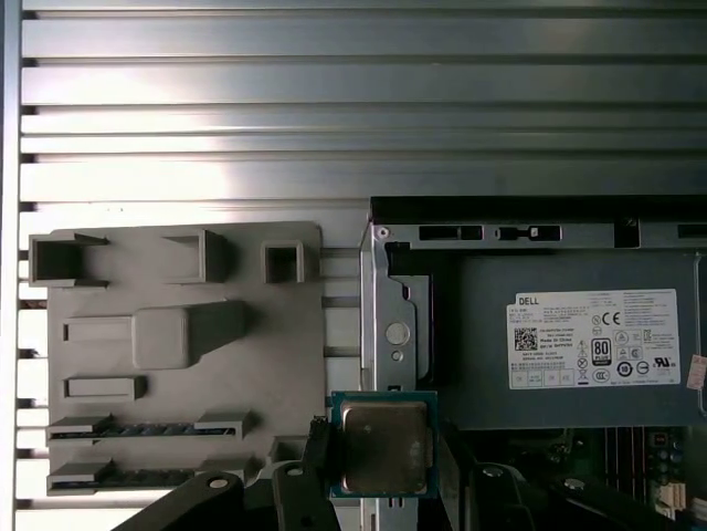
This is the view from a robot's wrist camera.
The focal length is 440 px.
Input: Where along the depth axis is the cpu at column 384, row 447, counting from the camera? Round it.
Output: About 6 inches.
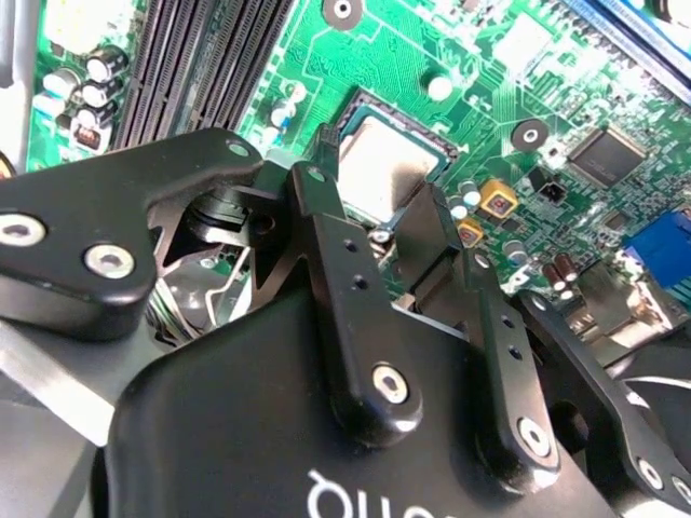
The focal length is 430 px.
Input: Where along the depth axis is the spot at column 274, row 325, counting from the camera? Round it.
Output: About 3 inches.
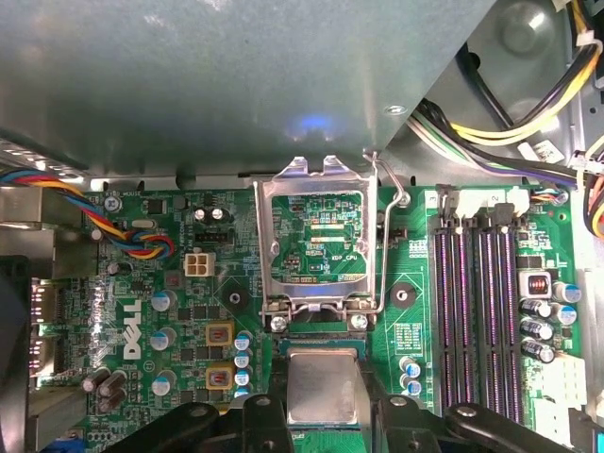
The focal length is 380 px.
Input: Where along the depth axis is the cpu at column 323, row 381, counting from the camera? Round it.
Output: About 6 inches.
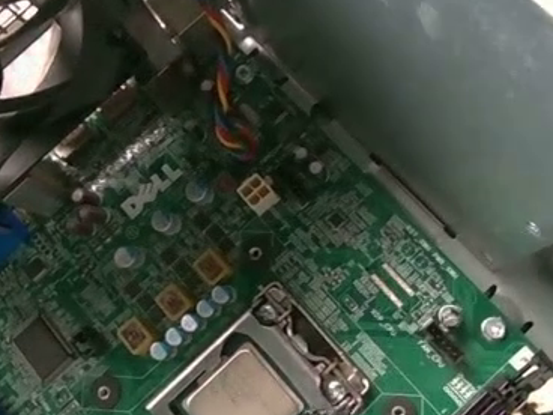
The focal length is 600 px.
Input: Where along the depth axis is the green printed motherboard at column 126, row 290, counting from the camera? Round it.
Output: About 9 inches.
